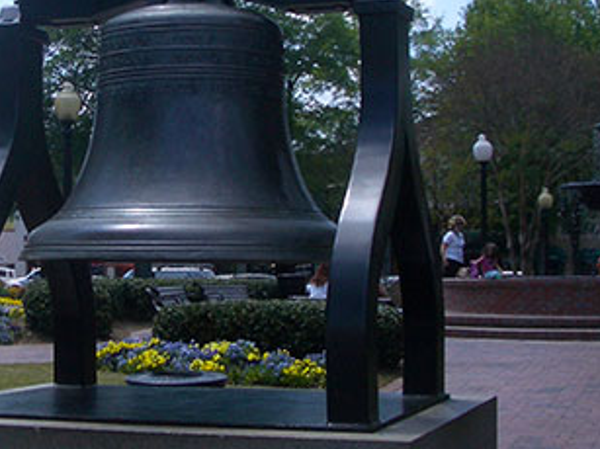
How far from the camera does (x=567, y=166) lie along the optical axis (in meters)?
48.9

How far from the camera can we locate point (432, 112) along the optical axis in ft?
165

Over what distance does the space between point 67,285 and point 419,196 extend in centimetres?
146

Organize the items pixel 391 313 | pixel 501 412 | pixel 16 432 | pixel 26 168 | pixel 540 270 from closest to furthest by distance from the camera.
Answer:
pixel 16 432, pixel 26 168, pixel 501 412, pixel 391 313, pixel 540 270

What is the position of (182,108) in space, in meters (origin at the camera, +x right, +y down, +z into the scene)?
(-0.39, -0.39, 4.44)

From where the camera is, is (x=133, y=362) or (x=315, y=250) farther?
(x=133, y=362)

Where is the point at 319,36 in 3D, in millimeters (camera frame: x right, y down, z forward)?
(614, -6072, 43468)

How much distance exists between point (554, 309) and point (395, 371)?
7853 millimetres

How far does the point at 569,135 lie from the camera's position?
1890 inches

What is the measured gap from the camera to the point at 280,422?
4.04 metres

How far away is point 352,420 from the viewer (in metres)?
3.92

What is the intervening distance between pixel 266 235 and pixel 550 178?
46401 millimetres

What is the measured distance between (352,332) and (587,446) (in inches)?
293

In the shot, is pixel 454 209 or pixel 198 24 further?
pixel 454 209

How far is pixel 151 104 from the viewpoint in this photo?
176 inches

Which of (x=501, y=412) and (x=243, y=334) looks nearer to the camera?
(x=501, y=412)

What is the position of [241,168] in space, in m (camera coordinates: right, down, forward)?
(-0.19, -0.18, 4.40)

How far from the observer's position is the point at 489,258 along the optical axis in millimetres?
31364

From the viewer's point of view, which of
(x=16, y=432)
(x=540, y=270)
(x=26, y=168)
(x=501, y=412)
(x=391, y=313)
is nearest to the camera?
(x=16, y=432)

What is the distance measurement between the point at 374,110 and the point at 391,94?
77mm

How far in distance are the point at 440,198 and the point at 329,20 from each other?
42.4 feet

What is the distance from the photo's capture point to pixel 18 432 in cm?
396

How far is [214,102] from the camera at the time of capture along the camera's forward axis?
446 cm
